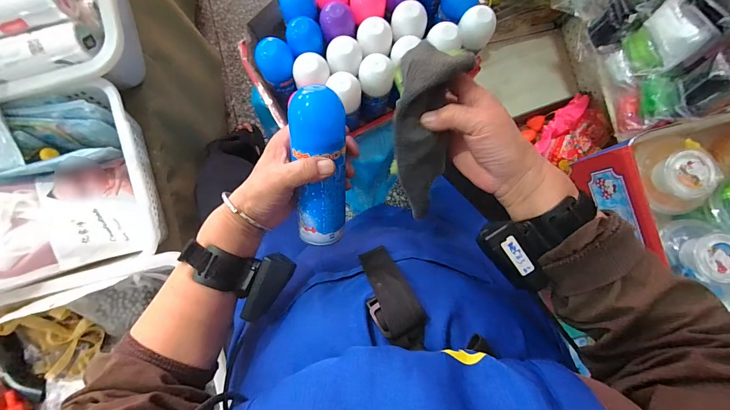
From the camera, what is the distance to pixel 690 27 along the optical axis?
35.4 centimetres

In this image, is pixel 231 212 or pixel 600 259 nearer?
pixel 600 259

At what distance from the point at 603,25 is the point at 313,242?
510 mm

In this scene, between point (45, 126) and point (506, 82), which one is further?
point (506, 82)

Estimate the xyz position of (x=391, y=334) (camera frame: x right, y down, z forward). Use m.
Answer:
(0.021, 0.101, 0.254)

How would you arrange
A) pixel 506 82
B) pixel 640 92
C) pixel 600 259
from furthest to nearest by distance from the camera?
1. pixel 506 82
2. pixel 640 92
3. pixel 600 259

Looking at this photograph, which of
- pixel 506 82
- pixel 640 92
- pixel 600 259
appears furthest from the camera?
pixel 506 82

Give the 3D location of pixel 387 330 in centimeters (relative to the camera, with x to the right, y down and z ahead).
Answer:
(1.8, 9.9, 25.6)

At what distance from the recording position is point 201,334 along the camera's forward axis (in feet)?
0.978

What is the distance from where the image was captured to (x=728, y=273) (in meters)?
0.376

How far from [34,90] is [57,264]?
249mm

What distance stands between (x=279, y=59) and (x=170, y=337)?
0.364 metres

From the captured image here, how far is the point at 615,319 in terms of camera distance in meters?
0.260

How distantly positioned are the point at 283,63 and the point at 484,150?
1.037 ft

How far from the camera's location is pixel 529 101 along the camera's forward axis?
0.926 metres

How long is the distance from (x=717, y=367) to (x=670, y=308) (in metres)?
0.042

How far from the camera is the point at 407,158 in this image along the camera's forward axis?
12.57 inches

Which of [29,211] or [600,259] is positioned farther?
[29,211]

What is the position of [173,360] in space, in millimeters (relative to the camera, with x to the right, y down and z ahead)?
(-165, 134, 279)

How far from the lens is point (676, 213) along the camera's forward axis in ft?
1.353

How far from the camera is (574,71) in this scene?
0.996 metres

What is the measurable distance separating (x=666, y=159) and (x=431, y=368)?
414 millimetres

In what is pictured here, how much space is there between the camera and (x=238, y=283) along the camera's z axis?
32.0 cm
